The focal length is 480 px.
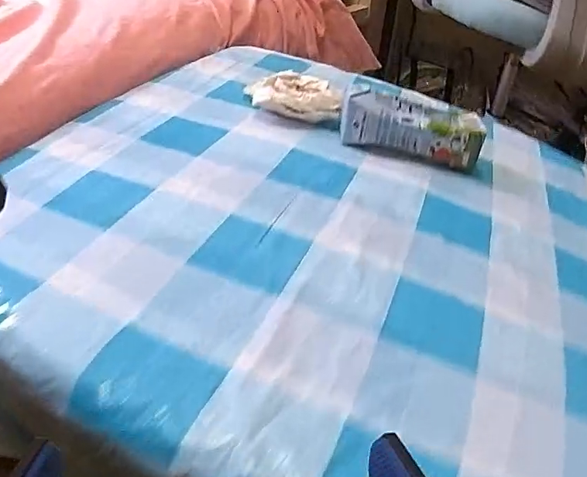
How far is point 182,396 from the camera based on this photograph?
18.9 cm

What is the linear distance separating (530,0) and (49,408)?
0.903 metres

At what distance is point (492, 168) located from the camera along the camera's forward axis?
0.426 m

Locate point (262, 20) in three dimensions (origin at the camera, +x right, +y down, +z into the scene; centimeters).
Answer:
(-3.4, -33.3, 67.3)

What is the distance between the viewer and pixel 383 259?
0.950ft

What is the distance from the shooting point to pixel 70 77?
1.298ft

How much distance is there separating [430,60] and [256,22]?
1.167 metres

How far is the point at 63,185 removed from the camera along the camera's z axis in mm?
305

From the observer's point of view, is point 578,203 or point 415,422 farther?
point 578,203

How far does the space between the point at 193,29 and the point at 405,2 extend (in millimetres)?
1211

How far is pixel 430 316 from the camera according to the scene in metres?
0.256

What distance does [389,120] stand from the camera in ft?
1.260

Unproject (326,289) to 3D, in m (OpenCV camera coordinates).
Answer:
(0.018, 0.027, 0.260)

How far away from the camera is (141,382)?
0.191 meters

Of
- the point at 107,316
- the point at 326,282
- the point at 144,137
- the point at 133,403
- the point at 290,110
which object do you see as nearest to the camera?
the point at 133,403

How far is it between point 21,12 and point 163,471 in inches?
25.10

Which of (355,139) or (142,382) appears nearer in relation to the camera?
(142,382)

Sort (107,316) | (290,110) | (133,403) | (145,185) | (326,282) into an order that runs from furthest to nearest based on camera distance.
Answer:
(290,110), (145,185), (326,282), (107,316), (133,403)

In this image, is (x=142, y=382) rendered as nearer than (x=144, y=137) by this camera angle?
Yes

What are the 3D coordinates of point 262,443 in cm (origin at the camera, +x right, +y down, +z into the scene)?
(-1.1, 8.1, 17.8)

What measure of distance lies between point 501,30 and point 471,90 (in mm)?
901

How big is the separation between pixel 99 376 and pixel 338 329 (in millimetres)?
118

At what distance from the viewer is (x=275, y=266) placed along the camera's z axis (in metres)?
0.268
